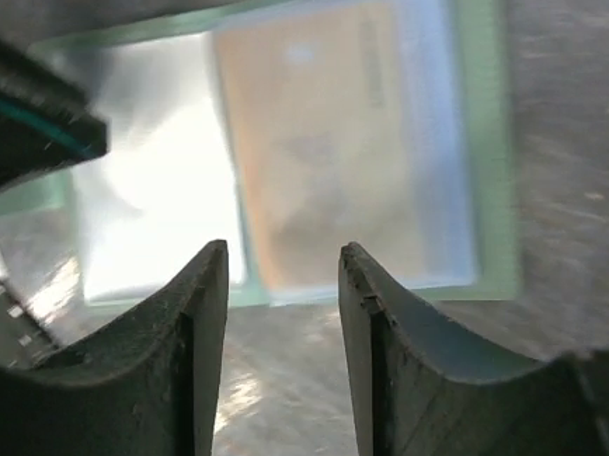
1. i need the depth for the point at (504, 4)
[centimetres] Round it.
15 cm
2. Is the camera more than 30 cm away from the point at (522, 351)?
No
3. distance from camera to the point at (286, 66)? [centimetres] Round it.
18 cm
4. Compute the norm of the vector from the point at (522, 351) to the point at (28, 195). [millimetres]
194 mm
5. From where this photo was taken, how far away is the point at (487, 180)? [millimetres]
170 mm
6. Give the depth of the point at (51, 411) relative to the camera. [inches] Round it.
2 in
